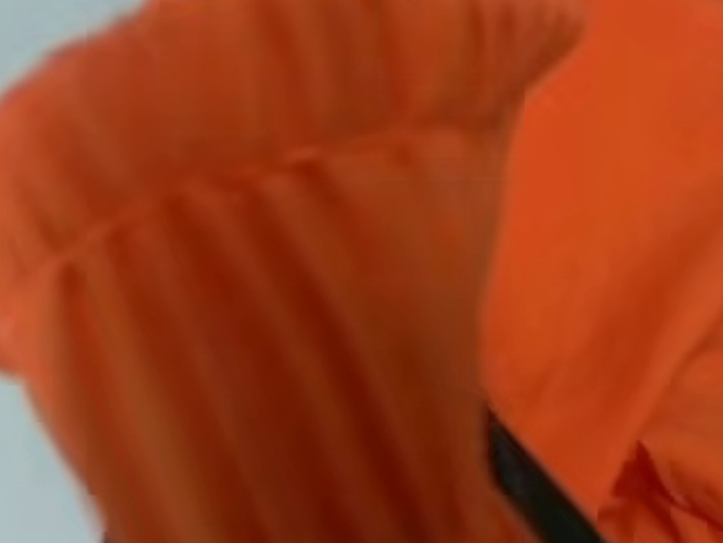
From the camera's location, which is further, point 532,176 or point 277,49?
point 532,176

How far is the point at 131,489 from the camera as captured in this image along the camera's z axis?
0.245ft

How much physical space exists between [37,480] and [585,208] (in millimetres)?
170

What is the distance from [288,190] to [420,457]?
2.7 centimetres

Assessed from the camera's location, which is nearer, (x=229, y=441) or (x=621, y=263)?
(x=229, y=441)

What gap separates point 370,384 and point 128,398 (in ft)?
0.070

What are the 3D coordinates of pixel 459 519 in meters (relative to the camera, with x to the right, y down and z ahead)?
(0.008, 0.022, 0.080)

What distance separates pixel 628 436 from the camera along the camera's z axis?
0.186m

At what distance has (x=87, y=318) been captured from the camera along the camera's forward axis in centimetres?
7.6

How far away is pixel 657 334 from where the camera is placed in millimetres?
194

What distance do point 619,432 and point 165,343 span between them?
0.430 feet

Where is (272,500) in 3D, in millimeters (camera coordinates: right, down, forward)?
(-8, 19, 75)

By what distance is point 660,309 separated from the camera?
7.73 inches

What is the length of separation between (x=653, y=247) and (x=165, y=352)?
14.8 centimetres

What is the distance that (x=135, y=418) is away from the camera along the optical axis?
75mm

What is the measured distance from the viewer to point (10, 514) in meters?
0.253

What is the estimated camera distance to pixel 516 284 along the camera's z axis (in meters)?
0.200

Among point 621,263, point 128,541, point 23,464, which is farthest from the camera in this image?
point 23,464

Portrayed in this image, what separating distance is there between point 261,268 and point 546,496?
34 mm

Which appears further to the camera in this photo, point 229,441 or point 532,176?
point 532,176

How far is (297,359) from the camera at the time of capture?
3.12 inches

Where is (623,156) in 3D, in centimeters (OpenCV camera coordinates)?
(5.8, -2.6, 21.3)

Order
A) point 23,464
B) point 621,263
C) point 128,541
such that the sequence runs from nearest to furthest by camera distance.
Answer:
point 128,541 < point 621,263 < point 23,464
